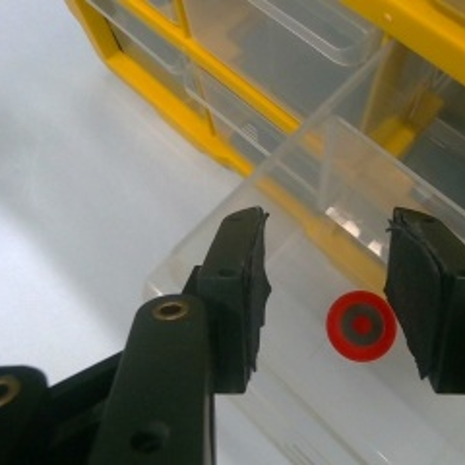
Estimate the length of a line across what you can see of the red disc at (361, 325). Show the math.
Physical size ≈ 2.8 cm
Edges: (345, 294), (377, 356)
Size in the image = √((377 - 345)² + (356 - 294)²) = 70 px
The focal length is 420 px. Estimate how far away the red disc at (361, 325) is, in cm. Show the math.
Distance from the camera = focal length × physical size / size in the image = 420 × 2.8 / 70 = 16.8 cm
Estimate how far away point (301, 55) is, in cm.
17.5
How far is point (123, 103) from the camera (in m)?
0.365
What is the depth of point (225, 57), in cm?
22.2
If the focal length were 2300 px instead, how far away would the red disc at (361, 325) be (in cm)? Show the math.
Distance from the camera = focal length × physical size / size in the image = 2300 × 2.8 / 70 = 92.0 cm
